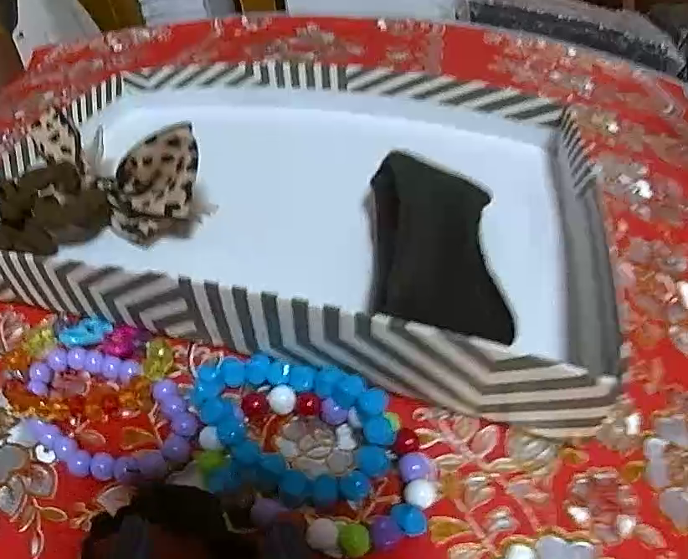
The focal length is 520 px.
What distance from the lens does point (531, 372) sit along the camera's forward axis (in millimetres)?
145

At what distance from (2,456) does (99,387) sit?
4.8cm

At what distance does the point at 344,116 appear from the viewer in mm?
343

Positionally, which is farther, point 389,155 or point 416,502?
point 389,155

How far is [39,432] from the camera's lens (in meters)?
0.16

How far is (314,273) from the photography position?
22.3 cm

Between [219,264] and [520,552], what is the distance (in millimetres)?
171

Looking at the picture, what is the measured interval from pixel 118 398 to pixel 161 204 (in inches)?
3.95

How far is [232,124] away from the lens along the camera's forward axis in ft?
1.12

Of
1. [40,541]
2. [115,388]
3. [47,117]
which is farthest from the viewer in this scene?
[47,117]

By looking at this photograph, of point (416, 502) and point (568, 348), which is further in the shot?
point (568, 348)

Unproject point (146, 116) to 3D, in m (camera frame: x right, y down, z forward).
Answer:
(-0.144, -0.134, 0.369)

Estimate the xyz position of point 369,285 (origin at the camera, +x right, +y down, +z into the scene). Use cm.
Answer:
(1.1, 0.2, 21.7)

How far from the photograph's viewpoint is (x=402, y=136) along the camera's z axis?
12.64 inches

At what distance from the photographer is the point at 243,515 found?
0.14m

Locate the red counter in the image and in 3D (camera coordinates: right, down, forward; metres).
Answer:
(605, 500), at (0.094, 0.065, 0.147)

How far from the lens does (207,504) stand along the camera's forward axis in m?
0.12

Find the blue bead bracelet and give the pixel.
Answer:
(287, 433)

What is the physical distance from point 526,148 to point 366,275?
0.17 meters
